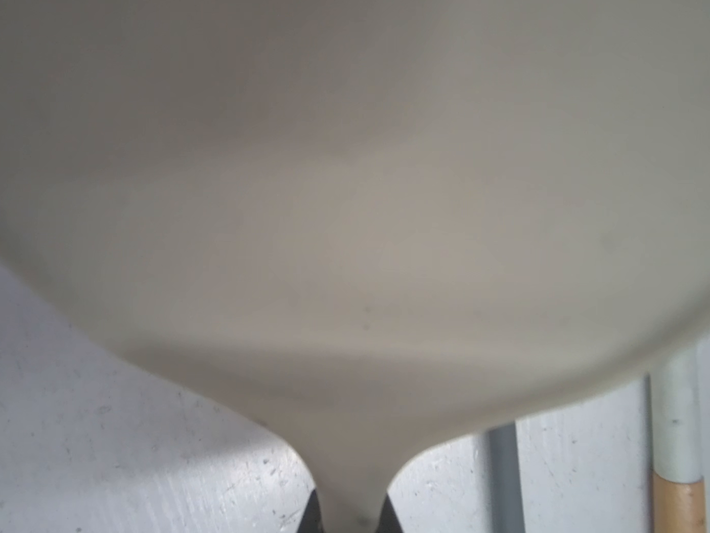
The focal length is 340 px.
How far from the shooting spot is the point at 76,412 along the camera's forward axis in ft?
0.337

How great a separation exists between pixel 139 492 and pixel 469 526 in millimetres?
134

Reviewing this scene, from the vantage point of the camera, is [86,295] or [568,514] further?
[568,514]

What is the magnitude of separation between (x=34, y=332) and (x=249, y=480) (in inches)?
3.39

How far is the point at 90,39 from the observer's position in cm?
10.6

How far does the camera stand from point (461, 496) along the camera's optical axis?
144 millimetres

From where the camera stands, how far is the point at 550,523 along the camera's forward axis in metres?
0.154

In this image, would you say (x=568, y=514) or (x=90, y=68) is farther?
(x=568, y=514)

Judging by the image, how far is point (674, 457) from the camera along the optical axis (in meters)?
0.160

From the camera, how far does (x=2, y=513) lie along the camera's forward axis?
3.81 inches

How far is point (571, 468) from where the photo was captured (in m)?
0.156

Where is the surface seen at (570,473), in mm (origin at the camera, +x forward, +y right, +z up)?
(156, 96, -88)

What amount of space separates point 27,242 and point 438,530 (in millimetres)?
183

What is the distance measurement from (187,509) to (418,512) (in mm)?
92

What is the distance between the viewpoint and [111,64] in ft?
0.356

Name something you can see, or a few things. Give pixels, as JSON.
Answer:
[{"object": "cream-headed spatula", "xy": [289, 184]}]

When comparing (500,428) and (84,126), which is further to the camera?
(500,428)

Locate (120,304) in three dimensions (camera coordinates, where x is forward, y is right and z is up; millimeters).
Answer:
(104, -76, -12)
